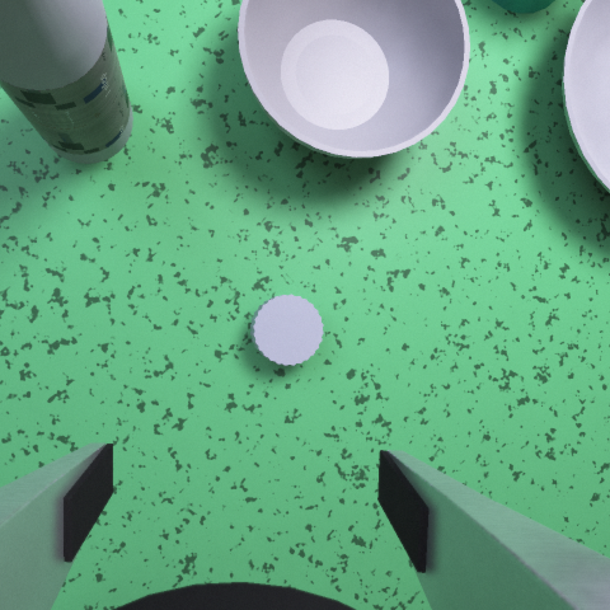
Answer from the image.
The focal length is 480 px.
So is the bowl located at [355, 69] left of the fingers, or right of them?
right
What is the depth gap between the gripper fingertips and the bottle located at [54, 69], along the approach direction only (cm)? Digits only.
2.8
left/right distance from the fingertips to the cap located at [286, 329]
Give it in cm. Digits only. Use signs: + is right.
2.1
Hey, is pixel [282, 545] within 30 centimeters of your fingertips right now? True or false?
True.
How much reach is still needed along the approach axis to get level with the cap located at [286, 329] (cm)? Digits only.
11.3
